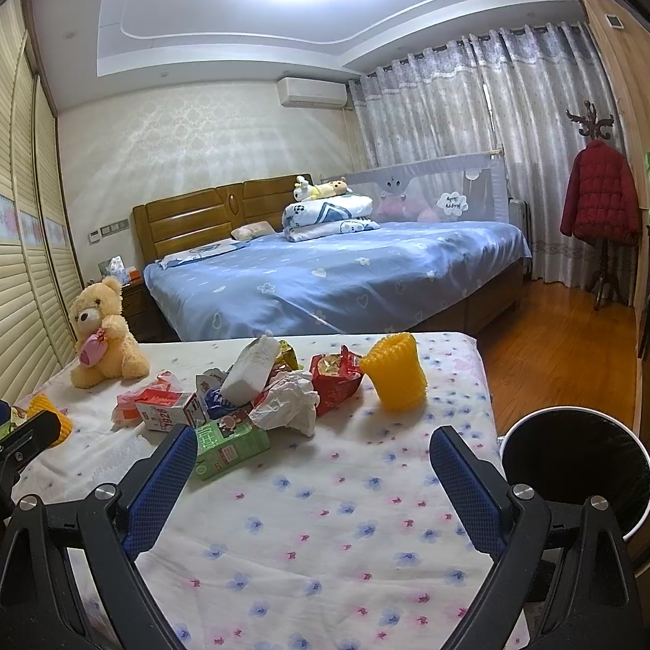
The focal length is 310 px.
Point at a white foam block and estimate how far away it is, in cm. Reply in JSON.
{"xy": [247, 378], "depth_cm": 30.6}
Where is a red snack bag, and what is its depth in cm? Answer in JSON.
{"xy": [336, 373], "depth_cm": 34.8}
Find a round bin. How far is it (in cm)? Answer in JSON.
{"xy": [540, 455], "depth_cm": 28.4}
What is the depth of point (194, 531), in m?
0.21
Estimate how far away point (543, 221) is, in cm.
171.8
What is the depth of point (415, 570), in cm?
15.8
